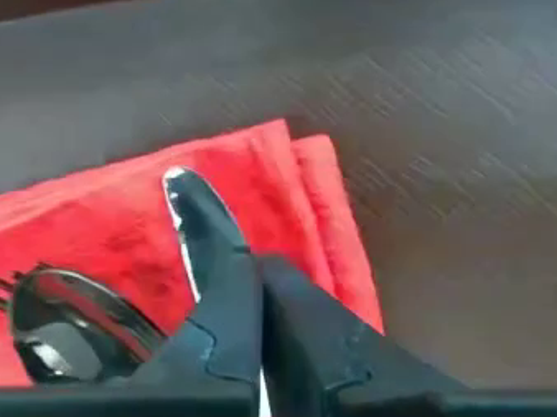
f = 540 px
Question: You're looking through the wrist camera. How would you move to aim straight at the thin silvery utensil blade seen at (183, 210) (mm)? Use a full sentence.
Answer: You point straight at the thin silvery utensil blade seen at (183, 210) after moving 16 mm to the left and 14 mm up.

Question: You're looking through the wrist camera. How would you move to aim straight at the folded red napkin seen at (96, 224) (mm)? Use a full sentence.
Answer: You point straight at the folded red napkin seen at (96, 224) after moving 36 mm to the left and 9 mm up.

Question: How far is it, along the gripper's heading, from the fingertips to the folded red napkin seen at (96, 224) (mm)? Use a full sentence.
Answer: Along the gripper's pointing direction, the folded red napkin seen at (96, 224) lies ahead of the fingertips by 9 mm.

